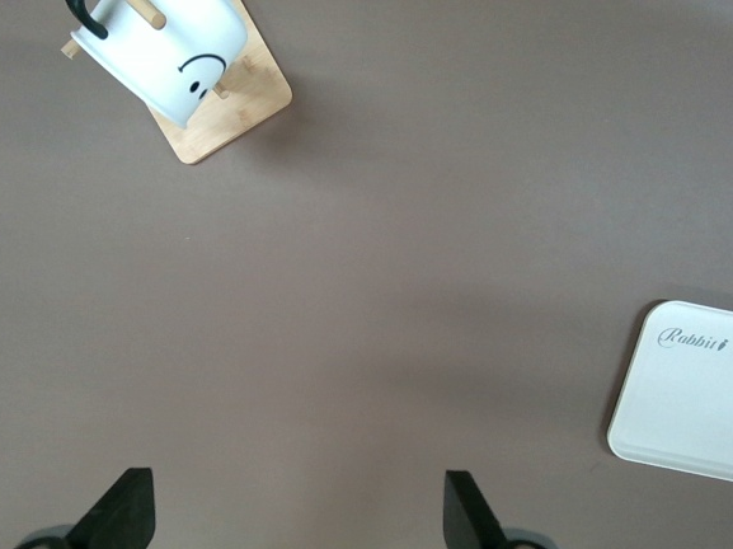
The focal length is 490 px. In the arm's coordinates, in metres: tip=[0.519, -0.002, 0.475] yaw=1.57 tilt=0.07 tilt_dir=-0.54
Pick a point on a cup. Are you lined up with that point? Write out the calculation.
Cup: pixel (169, 64)
Going straight down, the gripper lands at: (336, 302)
Gap right in the image ≈ -0.104 m
Gap up in the image ≈ 0.204 m
Image right, in the arm's axes = (cos(yaw), sin(yaw)) = (cos(1.57), sin(1.57)) = (0.001, 1.000)
Image up, in the arm's axes = (-sin(yaw), cos(yaw)) = (-1.000, 0.001)
Move = gap right × image right + gap up × image up = -0.104 × (0.001, 1.000) + 0.204 × (-1.000, 0.001) = (-0.204, -0.104) m
New position = tip + move = (0.519, -0.002) + (-0.204, -0.104) = (0.315, -0.106) m
Distance to move = √((-0.204)² + (-0.104)²) = 0.229 m
Lined up (within 0.02 m)? 0.229 ≥ 0.02, so no
